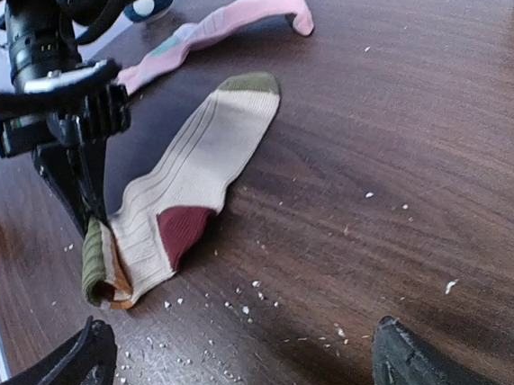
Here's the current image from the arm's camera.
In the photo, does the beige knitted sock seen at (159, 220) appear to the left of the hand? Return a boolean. True
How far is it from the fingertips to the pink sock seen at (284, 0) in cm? 31.6 centimetres
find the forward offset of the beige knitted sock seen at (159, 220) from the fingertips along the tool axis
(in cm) 10.5 centimetres
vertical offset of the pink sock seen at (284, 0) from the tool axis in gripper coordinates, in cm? 14.6 centimetres up
